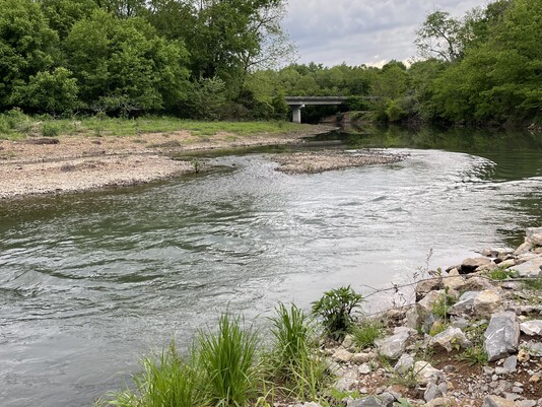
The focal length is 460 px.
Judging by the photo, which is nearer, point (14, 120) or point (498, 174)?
point (498, 174)

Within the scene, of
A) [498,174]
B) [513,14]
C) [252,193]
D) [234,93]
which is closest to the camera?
[252,193]

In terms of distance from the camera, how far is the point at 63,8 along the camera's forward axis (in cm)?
5161

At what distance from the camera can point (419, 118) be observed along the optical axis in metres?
75.6

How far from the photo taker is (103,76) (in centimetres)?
4641

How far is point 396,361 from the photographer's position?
5358 mm

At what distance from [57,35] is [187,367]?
48515mm

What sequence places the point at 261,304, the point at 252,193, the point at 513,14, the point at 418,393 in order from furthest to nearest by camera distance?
1. the point at 513,14
2. the point at 252,193
3. the point at 261,304
4. the point at 418,393

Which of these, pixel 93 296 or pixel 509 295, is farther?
pixel 93 296

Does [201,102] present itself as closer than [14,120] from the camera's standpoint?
No

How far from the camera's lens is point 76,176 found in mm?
22049

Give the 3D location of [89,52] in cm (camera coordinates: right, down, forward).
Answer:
(-1936, -1616, 4828)

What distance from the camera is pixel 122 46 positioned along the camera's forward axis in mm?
48725

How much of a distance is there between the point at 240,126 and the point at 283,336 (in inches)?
1926

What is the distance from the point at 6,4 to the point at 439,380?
166 ft

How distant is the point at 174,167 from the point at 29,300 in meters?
17.9

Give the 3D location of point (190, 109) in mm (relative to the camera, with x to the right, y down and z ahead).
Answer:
(-10224, -11951, 57780)

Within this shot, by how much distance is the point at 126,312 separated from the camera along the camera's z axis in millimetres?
7960

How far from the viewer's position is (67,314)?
800cm

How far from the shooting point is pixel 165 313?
7.89 m

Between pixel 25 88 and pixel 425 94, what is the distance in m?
56.1

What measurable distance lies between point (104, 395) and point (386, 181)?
18159 mm

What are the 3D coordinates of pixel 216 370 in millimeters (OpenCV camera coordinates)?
(-510, 1563, 4352)
